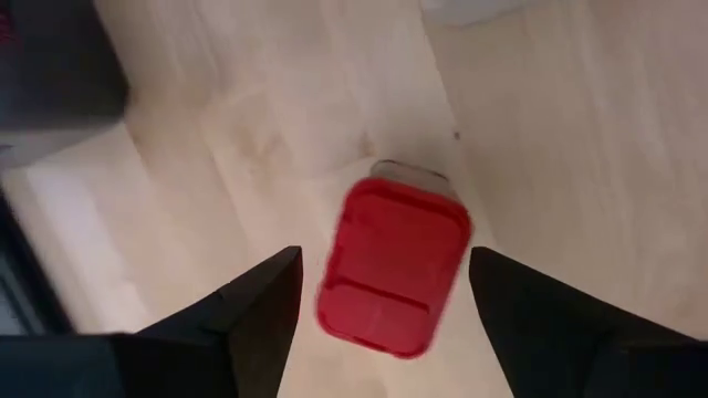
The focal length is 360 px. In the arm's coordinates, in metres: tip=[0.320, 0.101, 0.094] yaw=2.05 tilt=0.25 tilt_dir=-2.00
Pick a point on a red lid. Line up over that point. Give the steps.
Red lid: pixel (393, 269)
Going straight down, the gripper lands at: (393, 248)
Error right in the picture ≈ 0.000 m
Error up in the picture ≈ -0.008 m
Picture right, in the arm's axes = (cos(yaw), sin(yaw)) = (cos(2.05), sin(2.05)) = (-0.461, 0.887)
Picture up, in the arm's axes = (-sin(yaw), cos(yaw)) = (-0.887, -0.461)
Move = error right × picture right + error up × picture up = 0.000 × (-0.461, 0.887) + (-0.008) × (-0.887, -0.461) = (0.007, 0.004) m
Goal = tip + move = (0.320, 0.101) + (0.007, 0.004) = (0.327, 0.105) m
Distance to move = √(0.007² + 0.004²) = 0.008 m
Lined up before moving (within 0.02 m)? 0.008 < 0.02, so yes
